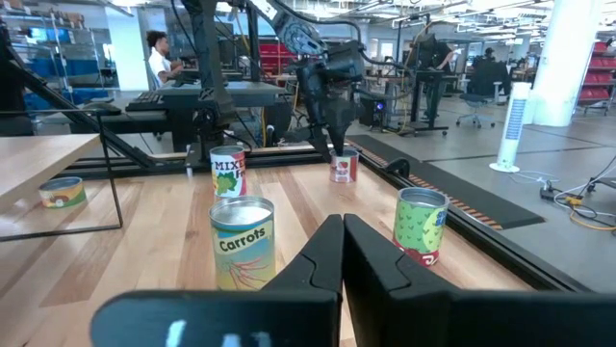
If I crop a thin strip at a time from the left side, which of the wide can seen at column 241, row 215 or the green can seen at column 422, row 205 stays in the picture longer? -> the green can
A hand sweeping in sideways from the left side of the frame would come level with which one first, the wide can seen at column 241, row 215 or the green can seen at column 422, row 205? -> the wide can
